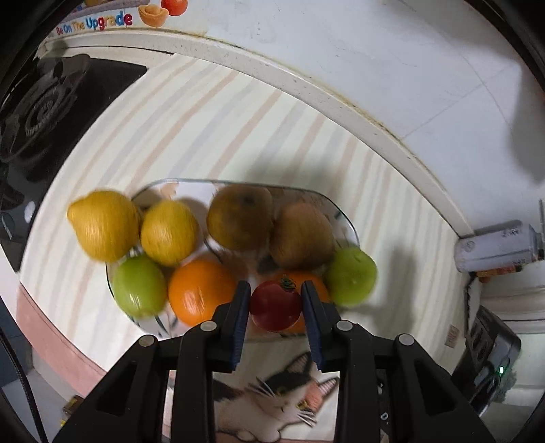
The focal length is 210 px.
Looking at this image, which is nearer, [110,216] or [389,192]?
[110,216]

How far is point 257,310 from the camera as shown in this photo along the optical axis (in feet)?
0.365

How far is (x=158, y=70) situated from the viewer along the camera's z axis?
0.768ft

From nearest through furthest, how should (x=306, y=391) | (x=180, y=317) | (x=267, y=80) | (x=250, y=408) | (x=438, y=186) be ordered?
(x=180, y=317)
(x=250, y=408)
(x=306, y=391)
(x=267, y=80)
(x=438, y=186)

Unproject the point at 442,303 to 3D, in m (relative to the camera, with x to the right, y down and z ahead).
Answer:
(0.349, 0.148, 0.311)

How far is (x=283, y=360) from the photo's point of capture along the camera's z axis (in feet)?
0.707

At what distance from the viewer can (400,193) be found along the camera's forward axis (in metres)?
0.313

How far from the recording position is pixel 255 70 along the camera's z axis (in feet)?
0.852

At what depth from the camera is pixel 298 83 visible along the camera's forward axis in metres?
0.258

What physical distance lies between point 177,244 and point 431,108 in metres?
0.352

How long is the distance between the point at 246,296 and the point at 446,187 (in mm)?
414

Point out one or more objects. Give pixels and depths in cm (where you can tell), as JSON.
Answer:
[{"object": "red tomato", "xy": [276, 305], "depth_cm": 10.9}, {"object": "black gas stove", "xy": [44, 112]}, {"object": "patterned plate", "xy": [341, 217], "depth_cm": 23.6}, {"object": "power strip", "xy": [491, 354]}]

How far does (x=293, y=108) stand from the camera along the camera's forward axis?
282 mm

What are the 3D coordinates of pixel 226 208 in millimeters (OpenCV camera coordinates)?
(-37, -19, 161)

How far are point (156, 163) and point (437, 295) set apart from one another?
0.519 metres

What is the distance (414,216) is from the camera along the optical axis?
1.034ft

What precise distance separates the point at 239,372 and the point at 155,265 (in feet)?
0.497

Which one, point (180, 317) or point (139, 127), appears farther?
point (139, 127)
